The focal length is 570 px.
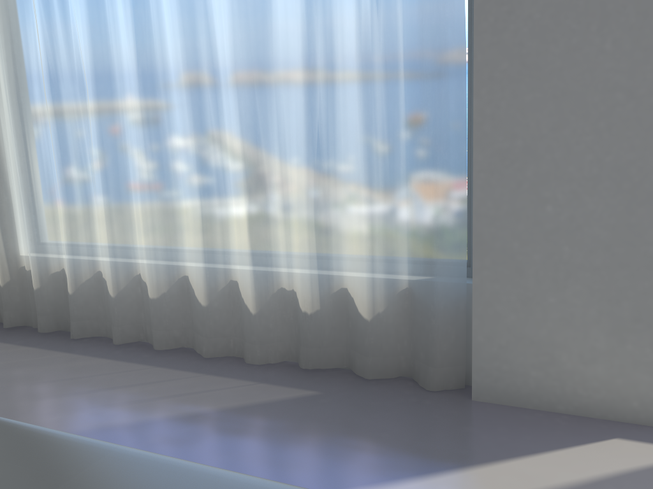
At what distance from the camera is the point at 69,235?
134 inches

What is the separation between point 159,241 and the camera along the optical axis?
317cm

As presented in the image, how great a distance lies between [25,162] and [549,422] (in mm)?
3229

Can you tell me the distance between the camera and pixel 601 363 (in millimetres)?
2281

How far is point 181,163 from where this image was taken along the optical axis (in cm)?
305

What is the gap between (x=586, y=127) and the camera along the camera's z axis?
2144 mm

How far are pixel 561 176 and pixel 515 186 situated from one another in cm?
17

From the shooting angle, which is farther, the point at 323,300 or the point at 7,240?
the point at 7,240

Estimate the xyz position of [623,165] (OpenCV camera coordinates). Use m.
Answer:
(1.11, -0.30, 2.12)

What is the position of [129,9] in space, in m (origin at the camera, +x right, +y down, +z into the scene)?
(-1.02, -1.22, 2.94)

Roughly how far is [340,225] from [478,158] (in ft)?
2.46

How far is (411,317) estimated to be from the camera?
8.88ft

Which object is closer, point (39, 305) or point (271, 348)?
point (271, 348)

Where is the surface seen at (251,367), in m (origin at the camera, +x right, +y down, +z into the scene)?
(-0.40, 0.66, 3.01)

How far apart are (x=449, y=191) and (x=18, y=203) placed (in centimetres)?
276

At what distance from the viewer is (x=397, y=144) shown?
8.40 ft

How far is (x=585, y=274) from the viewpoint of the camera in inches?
88.3

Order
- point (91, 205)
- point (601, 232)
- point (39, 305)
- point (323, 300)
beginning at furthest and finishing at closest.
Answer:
point (39, 305)
point (91, 205)
point (323, 300)
point (601, 232)

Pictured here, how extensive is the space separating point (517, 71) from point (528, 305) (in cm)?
95

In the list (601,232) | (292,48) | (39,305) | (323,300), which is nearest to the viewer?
(601,232)

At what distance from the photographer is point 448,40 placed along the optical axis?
7.69 ft

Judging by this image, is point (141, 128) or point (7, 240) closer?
point (141, 128)

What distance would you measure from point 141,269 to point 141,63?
115 centimetres
